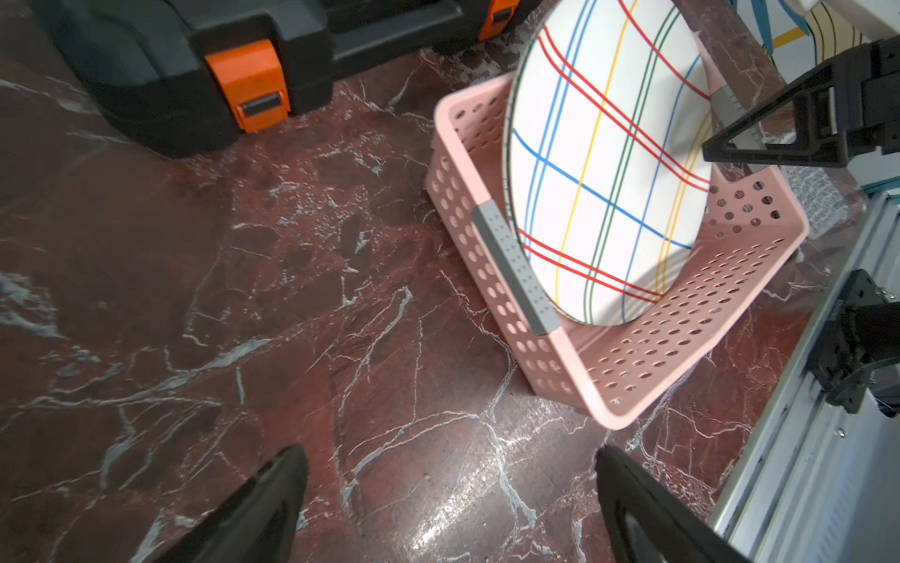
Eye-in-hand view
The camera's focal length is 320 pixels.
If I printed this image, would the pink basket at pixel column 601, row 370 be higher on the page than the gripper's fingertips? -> Yes.
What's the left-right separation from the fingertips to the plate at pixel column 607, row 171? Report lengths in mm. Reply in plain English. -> Estimate: 129 mm right.
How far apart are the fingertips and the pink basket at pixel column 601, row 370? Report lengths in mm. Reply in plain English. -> Around 178 mm to the pink basket.
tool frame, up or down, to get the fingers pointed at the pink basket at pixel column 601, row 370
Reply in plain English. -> The gripper should go down.
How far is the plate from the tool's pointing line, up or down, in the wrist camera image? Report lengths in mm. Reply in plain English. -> Looks like 47 mm up.
